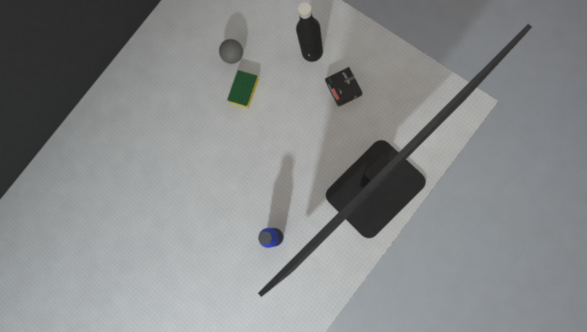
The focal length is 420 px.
Question: Estimate how far from the lens the sponge at 243,88 is. Answer in cm.
Answer: The camera is separated from the sponge at 243,88 by 114.9 centimeters.

Question: I want to know how far the sponge at 243,88 is from pixel 405,182. Answer in cm.
Answer: The straight-line distance between the sponge at 243,88 and pixel 405,182 is 49.8 centimeters.

Question: Which is nearer in depth, the box at 343,86 or the bottle at 271,237?
Answer: Looking at the box at 343,86 and the bottle at 271,237, what sits nearer the lens is the bottle.

Question: What's the depth to pixel 405,182 (cm)?
Answer: The depth of pixel 405,182 is 107.5 centimeters.

Question: Estimate the camera's range to pixel 368,215. Answer in cm.
Answer: Along the camera's viewing axis, pixel 368,215 is 107.3 centimeters out.

Question: Where along the depth axis is pixel 262,101, counting from the camera (cm)?
Answer: The distance from the camera to pixel 262,101 is 116.5 centimeters.

Question: What distance separates pixel 349,185 from the camera (cm)?
Answer: Judging by eye, pixel 349,185 is 109.1 centimeters from the camera.

